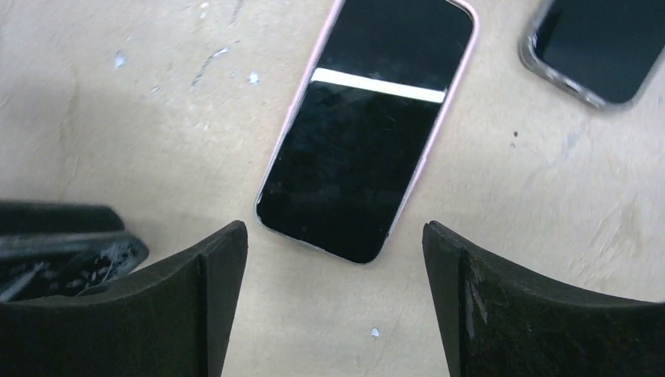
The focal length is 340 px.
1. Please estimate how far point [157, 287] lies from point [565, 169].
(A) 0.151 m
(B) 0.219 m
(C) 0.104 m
(B)
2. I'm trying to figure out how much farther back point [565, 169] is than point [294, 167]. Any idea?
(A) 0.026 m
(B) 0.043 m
(A)
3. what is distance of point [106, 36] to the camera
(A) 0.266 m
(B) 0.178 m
(B)
